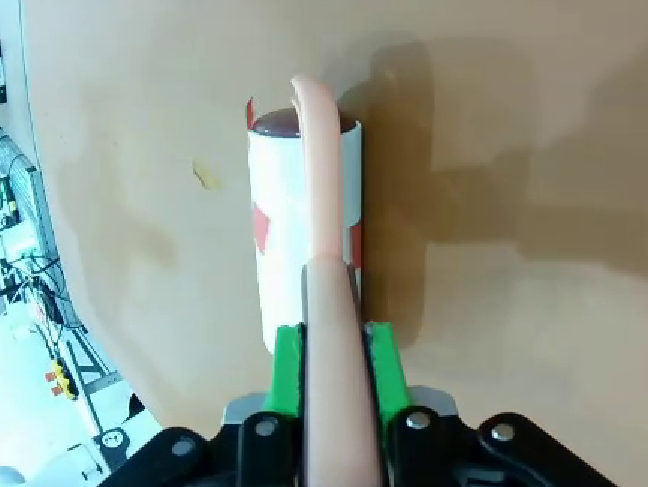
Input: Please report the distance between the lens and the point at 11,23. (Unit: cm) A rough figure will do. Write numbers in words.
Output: one hundred forty-eight centimetres
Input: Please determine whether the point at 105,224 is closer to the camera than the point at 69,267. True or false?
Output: true
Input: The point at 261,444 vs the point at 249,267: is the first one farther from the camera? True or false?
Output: false
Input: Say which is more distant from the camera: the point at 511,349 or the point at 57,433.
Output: the point at 57,433
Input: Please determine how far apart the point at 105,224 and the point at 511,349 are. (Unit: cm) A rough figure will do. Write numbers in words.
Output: forty-eight centimetres
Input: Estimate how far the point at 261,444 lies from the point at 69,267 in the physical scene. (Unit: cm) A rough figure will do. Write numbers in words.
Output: eighty centimetres
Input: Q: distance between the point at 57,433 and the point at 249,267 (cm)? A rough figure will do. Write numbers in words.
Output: three hundred eighteen centimetres
